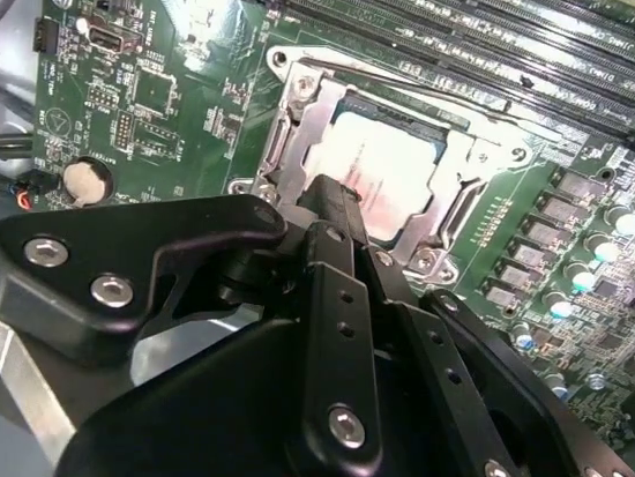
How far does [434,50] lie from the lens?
0.520 ft

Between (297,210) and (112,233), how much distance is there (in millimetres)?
62

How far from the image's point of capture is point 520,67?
157 mm

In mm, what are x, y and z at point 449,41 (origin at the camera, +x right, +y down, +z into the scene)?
(45, -68, 156)

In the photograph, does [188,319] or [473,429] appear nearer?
[473,429]

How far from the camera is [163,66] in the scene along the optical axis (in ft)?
0.579

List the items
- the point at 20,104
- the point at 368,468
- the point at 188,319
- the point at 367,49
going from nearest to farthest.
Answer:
the point at 368,468 < the point at 188,319 < the point at 367,49 < the point at 20,104

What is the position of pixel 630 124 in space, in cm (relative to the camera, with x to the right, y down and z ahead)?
(10.7, -3.9, 15.9)

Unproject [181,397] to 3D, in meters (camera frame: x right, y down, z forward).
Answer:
(-0.019, 0.022, 0.064)

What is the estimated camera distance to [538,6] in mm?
149

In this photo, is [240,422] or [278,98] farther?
[278,98]

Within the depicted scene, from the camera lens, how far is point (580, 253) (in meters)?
0.185

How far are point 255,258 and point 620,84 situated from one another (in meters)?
0.137

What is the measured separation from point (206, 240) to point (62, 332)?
1.33 inches

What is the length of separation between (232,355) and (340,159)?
0.369 feet

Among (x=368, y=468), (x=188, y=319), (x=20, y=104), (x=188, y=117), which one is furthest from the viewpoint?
(x=20, y=104)

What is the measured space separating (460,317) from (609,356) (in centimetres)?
12.9

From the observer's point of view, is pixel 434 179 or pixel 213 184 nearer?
pixel 434 179

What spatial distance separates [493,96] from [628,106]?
44 millimetres

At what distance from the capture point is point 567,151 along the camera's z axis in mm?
169

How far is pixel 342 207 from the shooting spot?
14.3cm

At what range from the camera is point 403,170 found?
17.3cm

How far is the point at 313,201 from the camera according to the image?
5.80 inches
